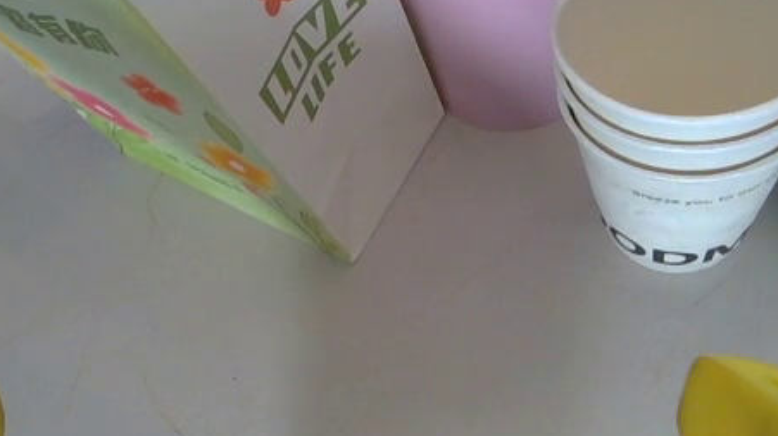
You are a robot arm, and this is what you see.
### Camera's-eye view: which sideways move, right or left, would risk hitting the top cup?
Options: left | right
right

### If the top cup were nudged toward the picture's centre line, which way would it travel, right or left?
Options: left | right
left

